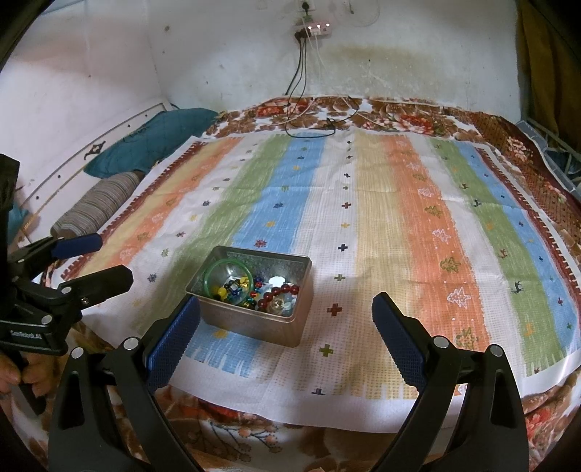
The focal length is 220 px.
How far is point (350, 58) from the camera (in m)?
0.764
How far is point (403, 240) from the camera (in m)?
0.350
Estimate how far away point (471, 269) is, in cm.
27.8
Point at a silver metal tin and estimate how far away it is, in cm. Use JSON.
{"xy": [254, 325], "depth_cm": 23.7}
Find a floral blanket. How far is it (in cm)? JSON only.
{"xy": [327, 108], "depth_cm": 90.6}
